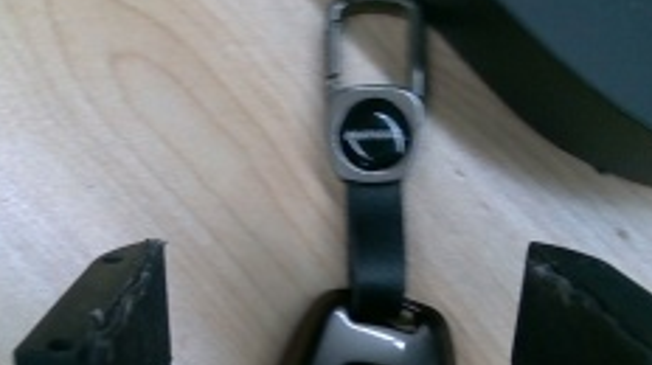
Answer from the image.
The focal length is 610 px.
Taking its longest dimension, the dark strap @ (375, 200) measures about 2.9 centimetres.
